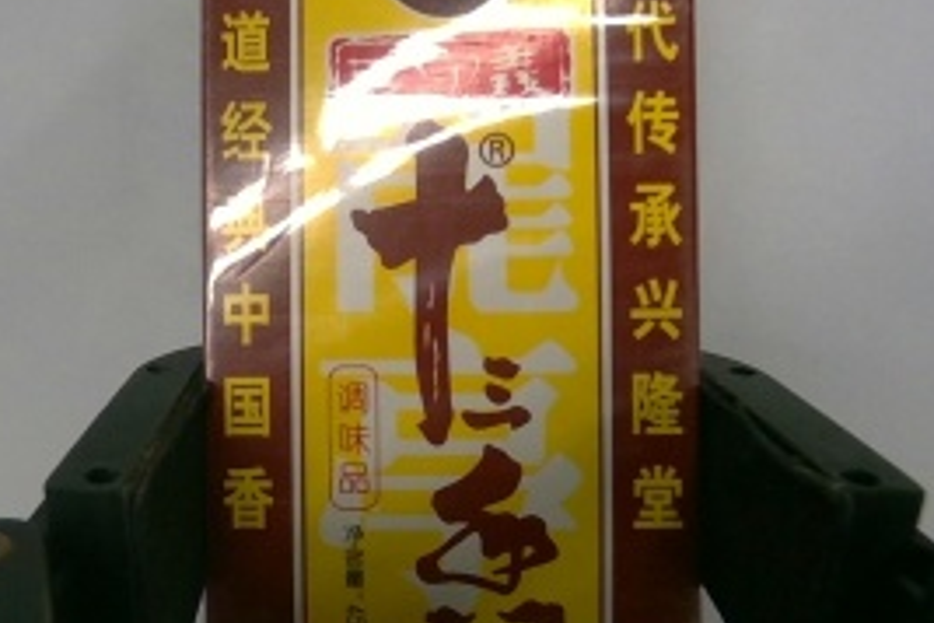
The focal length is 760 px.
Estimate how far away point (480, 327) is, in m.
0.080
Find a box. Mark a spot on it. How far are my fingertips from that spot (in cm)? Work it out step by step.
Where the fingertips would meet: pixel (426, 407), depth ≈ 11.4 cm
Box: pixel (456, 341), depth ≈ 8.0 cm
Ahead = object depth − fingertip depth = 8.0 − 11.4 = -3.4 cm
Right of the fingertips ≈ 0.0 cm
Down from the fingertips ≈ -0.9 cm
Distance = √(ahead² + right² + down²) = √((-3.4)² + 0.0² + (-0.9)²) = 3.5 cm
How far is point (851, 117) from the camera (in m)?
0.106
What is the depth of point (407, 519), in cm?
8.1
